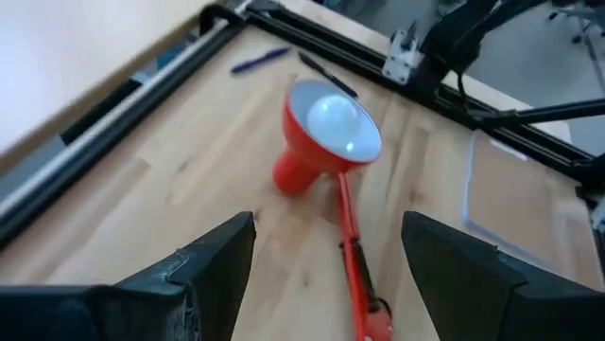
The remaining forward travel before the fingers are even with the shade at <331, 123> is 0.22 m.
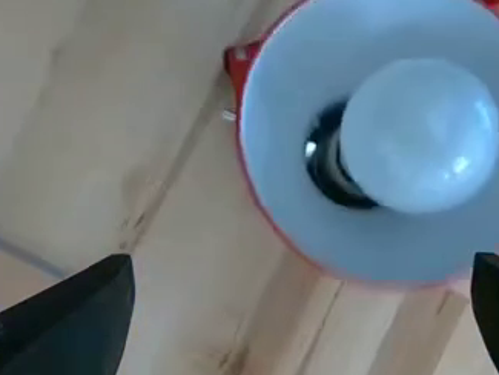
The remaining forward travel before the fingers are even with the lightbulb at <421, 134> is 0.08 m.
